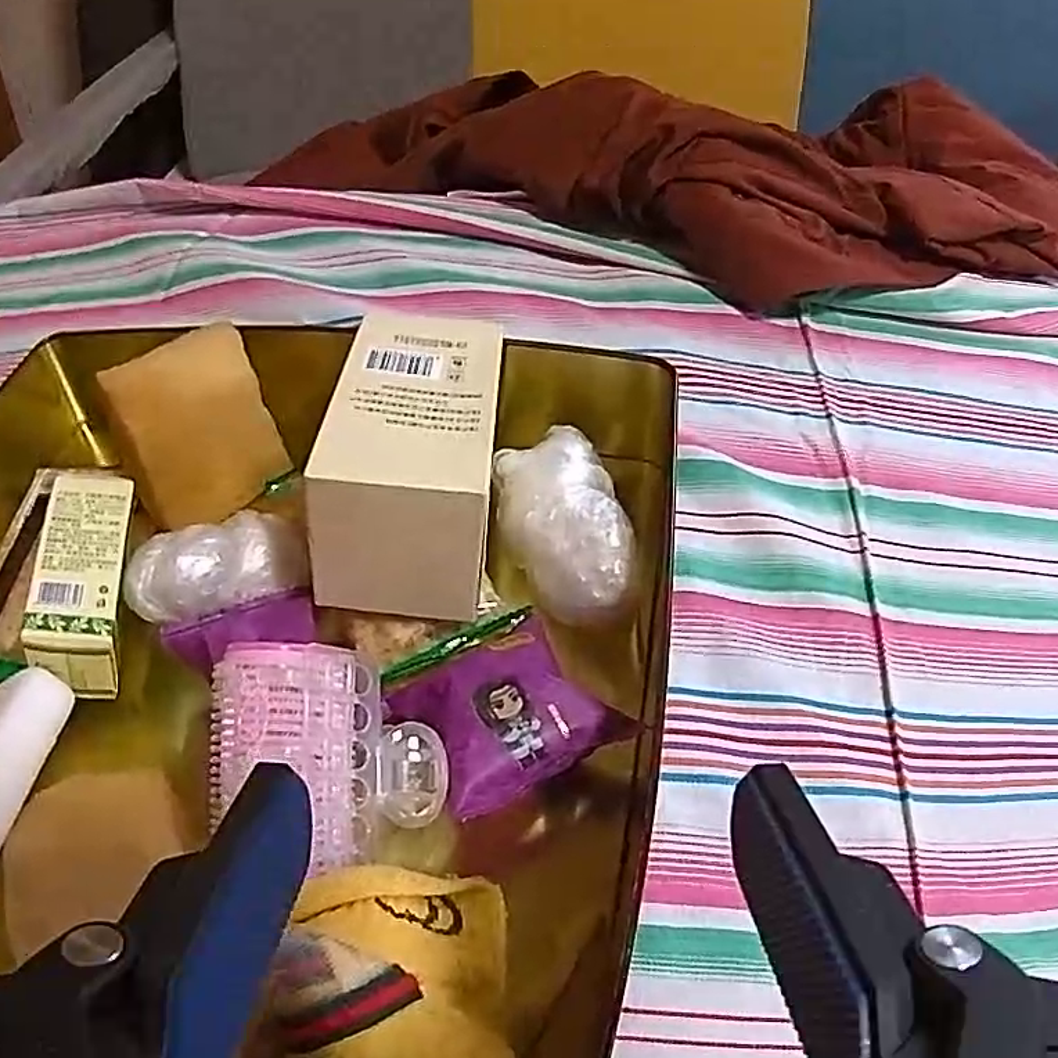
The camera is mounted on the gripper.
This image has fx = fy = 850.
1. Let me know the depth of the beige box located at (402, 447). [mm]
Close to 234 mm.
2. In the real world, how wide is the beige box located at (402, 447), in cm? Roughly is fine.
5 cm
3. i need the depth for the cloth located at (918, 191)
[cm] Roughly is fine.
That's 43 cm.
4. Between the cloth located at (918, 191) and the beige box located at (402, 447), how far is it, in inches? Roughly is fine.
They're about 15 in apart.
